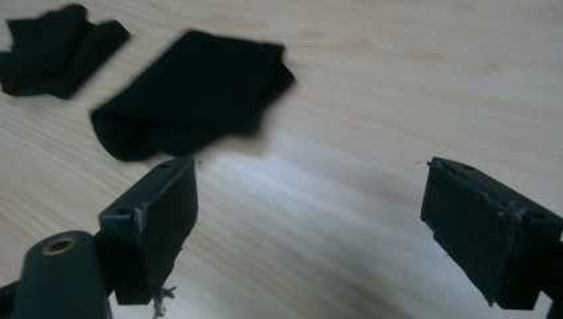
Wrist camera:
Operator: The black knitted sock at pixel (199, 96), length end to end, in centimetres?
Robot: The real-world length of the black knitted sock at pixel (199, 96) comes to approximately 12.5 cm.
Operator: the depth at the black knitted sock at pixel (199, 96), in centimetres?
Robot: The black knitted sock at pixel (199, 96) is at a depth of 18.4 cm.
